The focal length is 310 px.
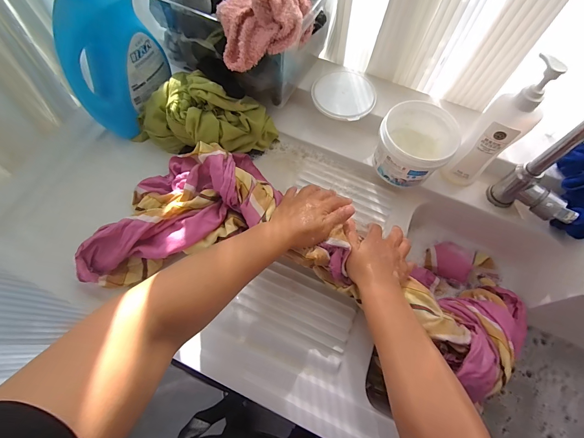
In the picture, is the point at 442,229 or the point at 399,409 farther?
the point at 442,229

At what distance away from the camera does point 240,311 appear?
48.0 centimetres

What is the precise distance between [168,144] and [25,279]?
0.384 meters

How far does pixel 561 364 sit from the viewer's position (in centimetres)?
58.1

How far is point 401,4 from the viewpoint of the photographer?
19.02 inches

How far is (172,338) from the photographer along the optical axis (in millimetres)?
302

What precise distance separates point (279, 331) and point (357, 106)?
435 mm

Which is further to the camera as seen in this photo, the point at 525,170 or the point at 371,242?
the point at 525,170

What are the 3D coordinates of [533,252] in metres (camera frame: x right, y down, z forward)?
(0.471, 0.065, 0.596)

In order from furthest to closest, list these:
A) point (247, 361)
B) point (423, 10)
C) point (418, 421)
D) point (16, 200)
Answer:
1. point (16, 200)
2. point (423, 10)
3. point (247, 361)
4. point (418, 421)

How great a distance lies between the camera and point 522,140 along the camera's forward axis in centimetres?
60.7

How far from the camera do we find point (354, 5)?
21.32 inches

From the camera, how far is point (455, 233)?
0.637 m

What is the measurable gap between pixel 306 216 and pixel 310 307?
156mm

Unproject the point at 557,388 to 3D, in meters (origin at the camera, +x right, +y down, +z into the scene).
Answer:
(0.490, 0.313, 0.564)

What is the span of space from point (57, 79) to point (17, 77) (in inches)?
2.34

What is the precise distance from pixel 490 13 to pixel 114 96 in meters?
0.643

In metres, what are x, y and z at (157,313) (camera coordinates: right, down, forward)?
(-0.124, 0.087, 0.282)

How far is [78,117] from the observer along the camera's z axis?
0.637 m

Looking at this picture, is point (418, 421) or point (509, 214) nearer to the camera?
point (418, 421)

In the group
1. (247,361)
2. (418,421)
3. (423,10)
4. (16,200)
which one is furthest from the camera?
(16,200)

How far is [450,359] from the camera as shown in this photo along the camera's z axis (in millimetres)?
439

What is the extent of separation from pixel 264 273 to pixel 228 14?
0.404 meters
